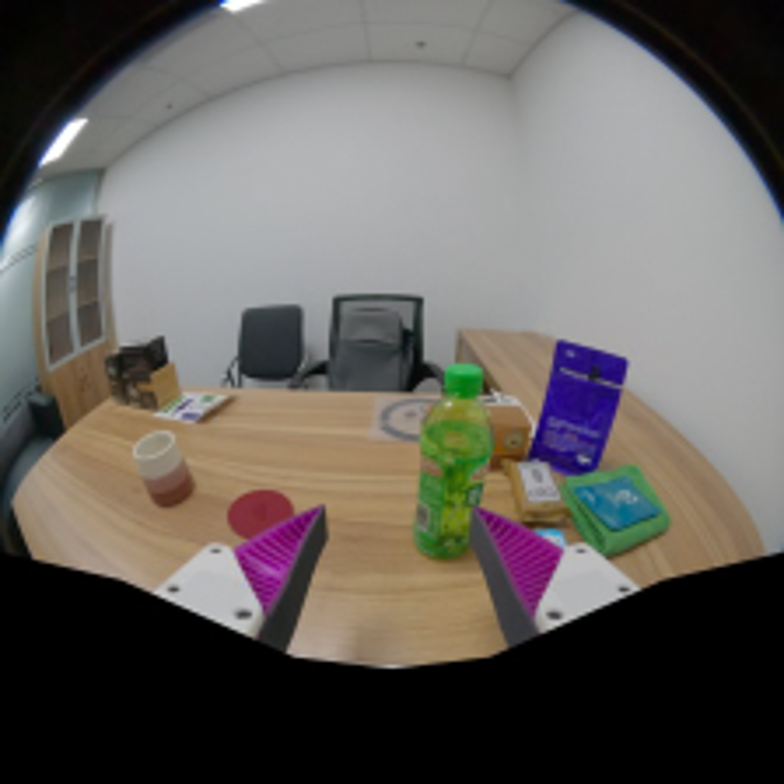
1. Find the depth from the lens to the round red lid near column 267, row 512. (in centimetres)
about 33.7 centimetres
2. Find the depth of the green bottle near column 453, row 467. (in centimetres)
about 23.8 centimetres
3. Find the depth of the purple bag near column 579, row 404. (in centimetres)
about 38.5 centimetres
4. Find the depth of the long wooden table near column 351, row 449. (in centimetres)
about 48.2 centimetres
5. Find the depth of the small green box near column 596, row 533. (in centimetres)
about 26.7 centimetres
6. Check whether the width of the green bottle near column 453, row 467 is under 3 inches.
yep
